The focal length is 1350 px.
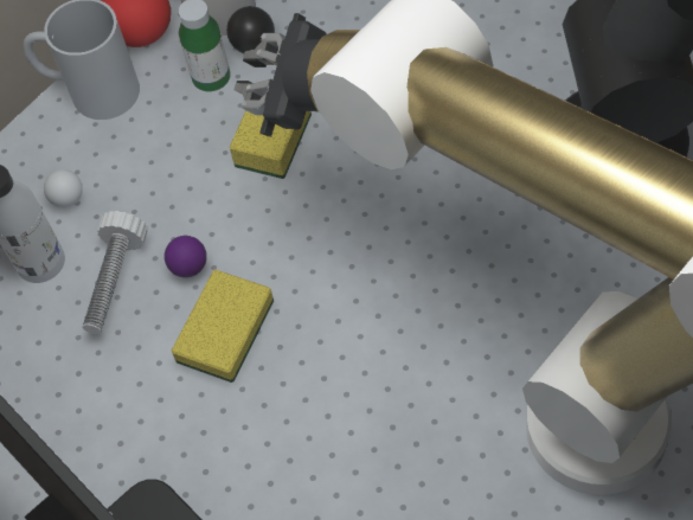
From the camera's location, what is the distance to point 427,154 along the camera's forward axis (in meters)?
1.427

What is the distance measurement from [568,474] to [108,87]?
632 mm

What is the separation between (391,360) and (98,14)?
0.488m

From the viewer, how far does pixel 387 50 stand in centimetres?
103.7

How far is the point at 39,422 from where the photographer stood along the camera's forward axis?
130.9 centimetres

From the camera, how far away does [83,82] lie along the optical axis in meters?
1.425

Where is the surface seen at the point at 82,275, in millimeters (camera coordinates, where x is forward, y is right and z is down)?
(1387, -270, 16)

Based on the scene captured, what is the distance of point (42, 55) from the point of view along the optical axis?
200.3 cm

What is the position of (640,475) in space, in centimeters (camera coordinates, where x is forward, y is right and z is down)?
(120.2, 26.3, 19.3)

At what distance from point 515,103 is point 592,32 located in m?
0.313

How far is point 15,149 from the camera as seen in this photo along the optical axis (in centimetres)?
147.3

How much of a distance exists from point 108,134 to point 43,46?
582 millimetres

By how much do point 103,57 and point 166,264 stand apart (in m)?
0.230

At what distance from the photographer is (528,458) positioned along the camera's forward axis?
49.20 inches

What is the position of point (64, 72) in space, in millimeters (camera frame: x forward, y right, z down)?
(1424, -296, -196)

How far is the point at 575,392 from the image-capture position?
43.25 inches

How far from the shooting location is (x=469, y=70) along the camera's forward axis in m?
1.009

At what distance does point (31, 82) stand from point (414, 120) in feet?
3.694
